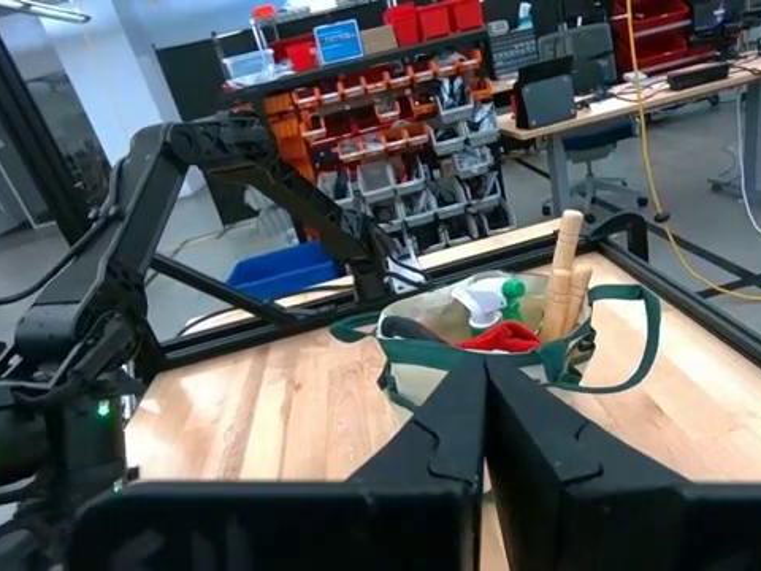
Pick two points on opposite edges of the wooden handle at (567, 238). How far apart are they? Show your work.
Real size ≈ 4.9 cm
Edges: (562, 269), (573, 211)
Apparent size = √((573 − 562)² + (269 − 211)²) = 59 px
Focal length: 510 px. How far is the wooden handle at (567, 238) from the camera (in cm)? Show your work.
Depth = focal length × real size / apparent size = 510 × 4.9 / 59 = 42.4 cm
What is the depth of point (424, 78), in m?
2.219
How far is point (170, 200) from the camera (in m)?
0.455
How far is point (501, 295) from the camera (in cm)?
42.7
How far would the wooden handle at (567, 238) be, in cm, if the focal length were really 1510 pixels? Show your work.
Depth = focal length × real size / apparent size = 1510 × 4.9 / 59 = 125.4 cm
